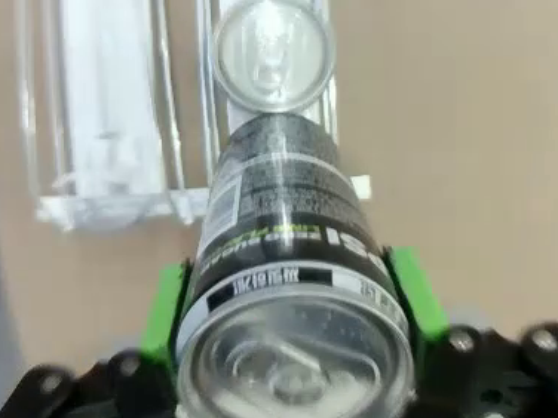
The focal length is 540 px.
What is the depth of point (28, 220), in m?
0.39
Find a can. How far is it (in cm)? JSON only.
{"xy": [293, 347], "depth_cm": 10.7}
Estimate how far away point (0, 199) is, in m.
0.39
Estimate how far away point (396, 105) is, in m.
0.39
